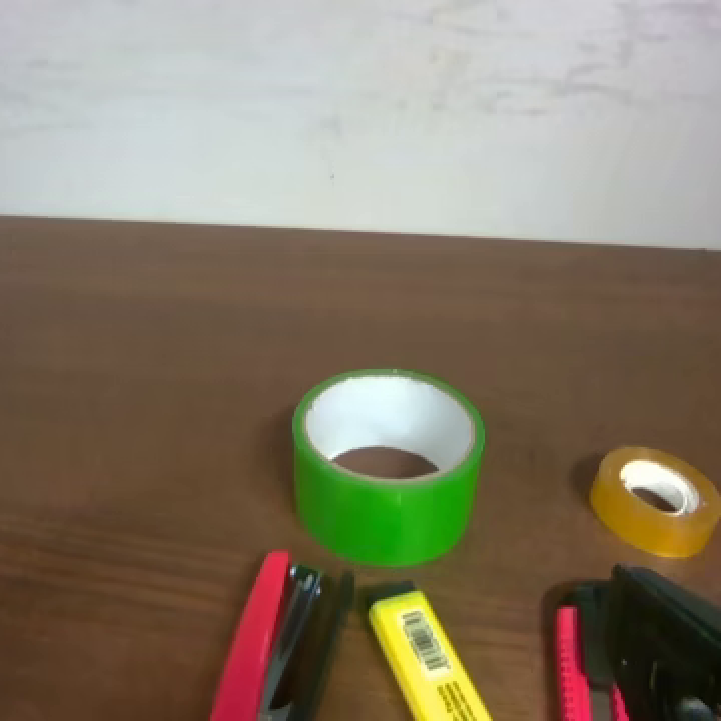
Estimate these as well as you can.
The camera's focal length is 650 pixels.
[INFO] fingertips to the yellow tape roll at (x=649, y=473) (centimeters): 29.0
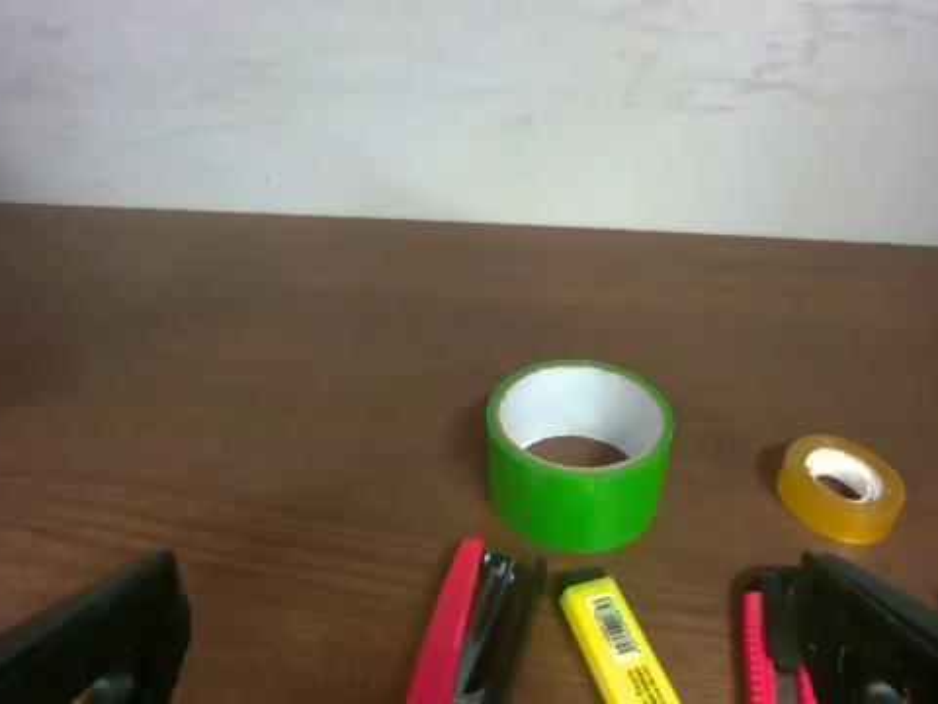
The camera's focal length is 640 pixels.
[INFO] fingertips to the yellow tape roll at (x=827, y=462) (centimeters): 28.7
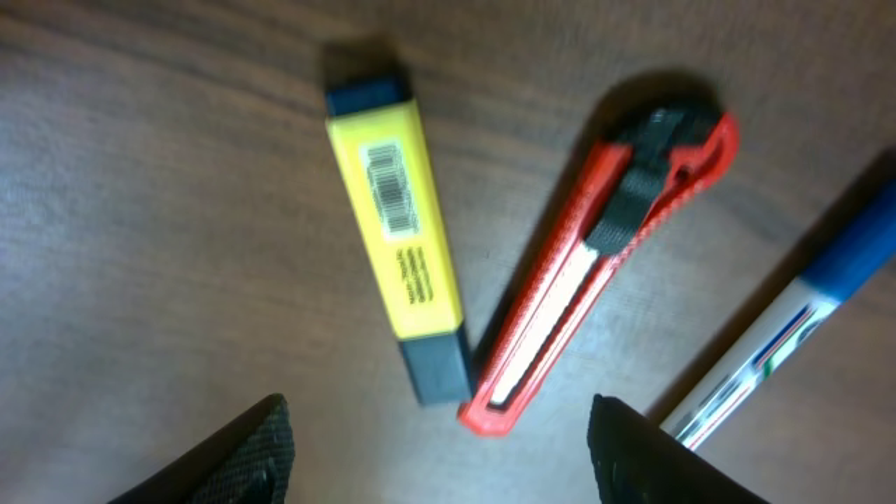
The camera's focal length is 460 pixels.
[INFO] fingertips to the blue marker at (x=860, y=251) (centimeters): 14.4
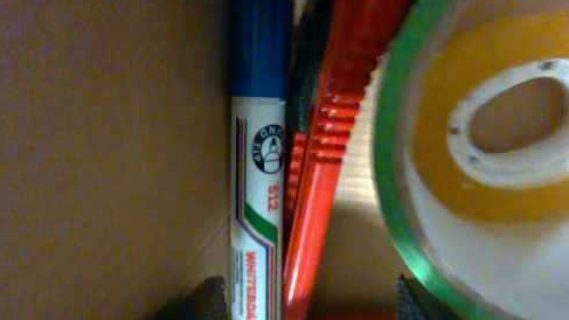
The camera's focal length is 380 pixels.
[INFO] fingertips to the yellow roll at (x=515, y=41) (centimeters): 8.6
